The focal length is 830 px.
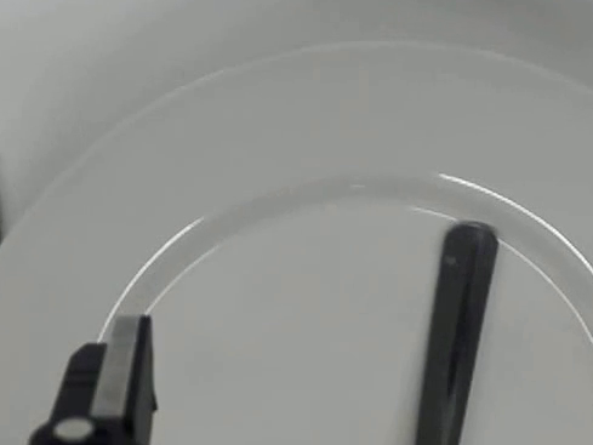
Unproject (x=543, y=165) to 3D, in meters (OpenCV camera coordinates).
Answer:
(0.074, -0.017, 0.261)

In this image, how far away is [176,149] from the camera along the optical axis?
24.7 centimetres

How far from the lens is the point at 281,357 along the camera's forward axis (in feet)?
0.88

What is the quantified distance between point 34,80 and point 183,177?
0.180 ft

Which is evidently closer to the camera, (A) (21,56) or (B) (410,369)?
(A) (21,56)

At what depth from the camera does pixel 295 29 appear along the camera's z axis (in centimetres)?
25.4

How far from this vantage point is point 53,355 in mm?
251

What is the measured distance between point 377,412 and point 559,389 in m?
0.06

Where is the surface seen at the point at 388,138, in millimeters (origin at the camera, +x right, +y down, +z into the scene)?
(27, -25, 256)

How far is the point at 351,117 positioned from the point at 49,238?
0.321 ft

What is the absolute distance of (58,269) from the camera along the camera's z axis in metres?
0.25

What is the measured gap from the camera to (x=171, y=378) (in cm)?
26.5

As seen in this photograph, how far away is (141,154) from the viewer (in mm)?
246

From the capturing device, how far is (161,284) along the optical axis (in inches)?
10.16

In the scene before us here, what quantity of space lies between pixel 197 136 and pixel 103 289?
56 millimetres

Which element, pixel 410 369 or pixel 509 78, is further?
pixel 410 369

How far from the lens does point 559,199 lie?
10.41 inches

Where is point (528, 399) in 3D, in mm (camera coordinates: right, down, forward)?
(74, 57, 276)

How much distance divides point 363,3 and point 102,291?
0.12 m

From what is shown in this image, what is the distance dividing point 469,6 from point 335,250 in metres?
0.08
